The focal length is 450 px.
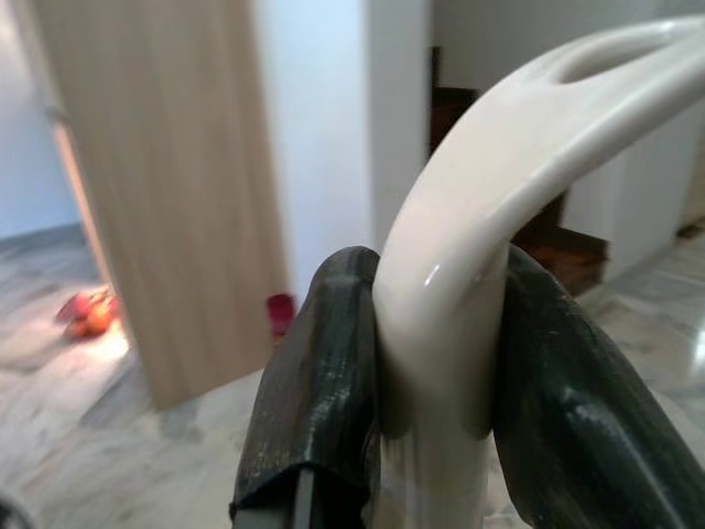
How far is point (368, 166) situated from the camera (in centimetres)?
86.2

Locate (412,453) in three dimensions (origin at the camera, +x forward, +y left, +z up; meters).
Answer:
(0.075, -0.010, -0.033)

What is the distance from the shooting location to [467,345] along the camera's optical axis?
63 mm

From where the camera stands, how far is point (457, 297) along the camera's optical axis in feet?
0.194

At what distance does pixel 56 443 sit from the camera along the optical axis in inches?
45.55

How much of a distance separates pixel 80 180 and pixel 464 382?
3.562ft

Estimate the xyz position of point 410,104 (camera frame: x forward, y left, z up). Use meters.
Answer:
(0.854, -0.108, 0.291)

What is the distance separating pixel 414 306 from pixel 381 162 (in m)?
0.820

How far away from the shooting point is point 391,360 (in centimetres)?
6.7

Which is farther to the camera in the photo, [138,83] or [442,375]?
[138,83]

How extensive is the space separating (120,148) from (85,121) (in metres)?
0.081

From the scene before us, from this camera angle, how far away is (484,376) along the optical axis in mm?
67

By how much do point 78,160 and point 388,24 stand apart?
0.689m

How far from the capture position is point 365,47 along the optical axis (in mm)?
800

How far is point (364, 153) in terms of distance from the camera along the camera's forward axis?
0.861 metres

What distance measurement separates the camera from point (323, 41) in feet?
2.858

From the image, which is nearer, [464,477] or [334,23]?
[464,477]

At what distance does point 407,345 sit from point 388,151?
825 millimetres

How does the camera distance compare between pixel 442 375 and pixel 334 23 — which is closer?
pixel 442 375

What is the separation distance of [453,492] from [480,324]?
38 mm

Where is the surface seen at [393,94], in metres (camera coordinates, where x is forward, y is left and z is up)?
(0.832, -0.074, 0.302)
